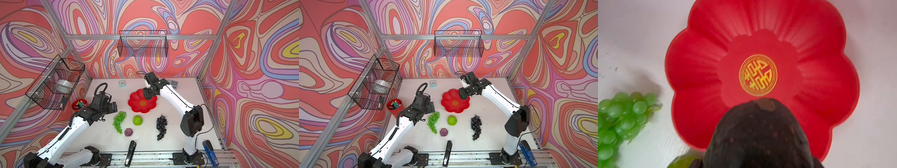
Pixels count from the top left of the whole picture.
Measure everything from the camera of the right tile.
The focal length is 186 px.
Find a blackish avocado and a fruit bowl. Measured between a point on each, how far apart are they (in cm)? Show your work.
Blackish avocado: pixel (759, 156), depth: about 6.7 cm
Fruit bowl: pixel (759, 12), depth: about 28.6 cm
Offset in the image plane: about 10.4 cm
Depth offset = 28.6 - 6.7 = 21.9 cm
Distance = sqrt(offset in the image plane^2 + depth offset^2) = sqrt(10.4^2 + 21.9^2) = 24.2 cm
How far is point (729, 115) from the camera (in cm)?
8.1
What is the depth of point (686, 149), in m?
0.300
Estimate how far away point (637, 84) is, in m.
0.322
